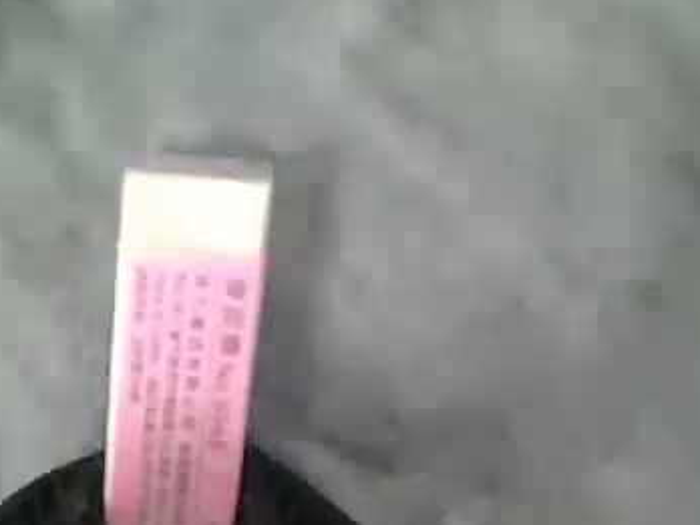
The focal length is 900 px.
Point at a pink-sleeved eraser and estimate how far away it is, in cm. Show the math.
Position in the image: (186, 316)
Endpoints: (110, 396), (248, 408)
Apparent size = sqrt((248 - 110)^2 + (408 - 396)^2) = 139 px
Physical size: about 1.6 cm
Distance from the camera = focal length * physical size / apparent size = 900 * 1.6 / 139 = 10.4 cm
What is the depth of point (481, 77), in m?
0.104
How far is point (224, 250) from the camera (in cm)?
9.8
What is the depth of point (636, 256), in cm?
11.1
